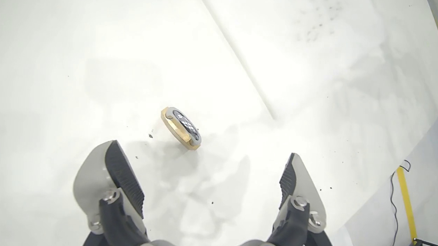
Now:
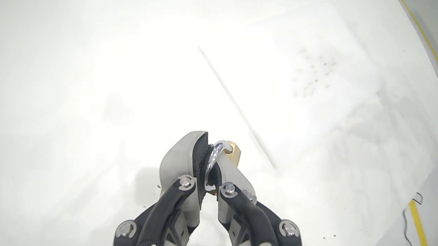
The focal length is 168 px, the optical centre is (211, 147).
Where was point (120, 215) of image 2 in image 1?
hidden
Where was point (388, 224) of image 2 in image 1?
[382, 180]
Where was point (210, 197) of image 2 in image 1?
[206, 148]
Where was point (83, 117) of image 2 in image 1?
[58, 59]
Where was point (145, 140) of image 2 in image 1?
[132, 85]
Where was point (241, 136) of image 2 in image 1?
[239, 83]
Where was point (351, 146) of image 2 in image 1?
[352, 99]
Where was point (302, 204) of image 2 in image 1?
[300, 156]
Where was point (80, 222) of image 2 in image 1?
[67, 176]
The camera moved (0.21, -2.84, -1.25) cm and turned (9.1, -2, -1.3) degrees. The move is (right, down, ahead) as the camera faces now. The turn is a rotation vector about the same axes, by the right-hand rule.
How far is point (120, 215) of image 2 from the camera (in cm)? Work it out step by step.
In image 1: hidden, so can't triangulate
Depth ≈ 17.1 cm
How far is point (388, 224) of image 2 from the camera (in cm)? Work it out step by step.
In image 1: (382, 180)
Lens distortion: too large to triangulate
Depth ≈ 27.0 cm
